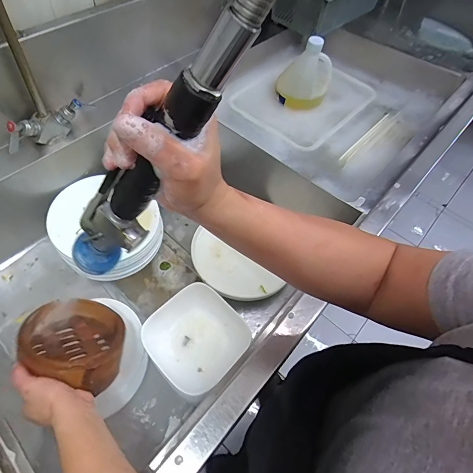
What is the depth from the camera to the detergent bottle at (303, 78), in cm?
94.5
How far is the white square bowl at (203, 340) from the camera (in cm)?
56.8
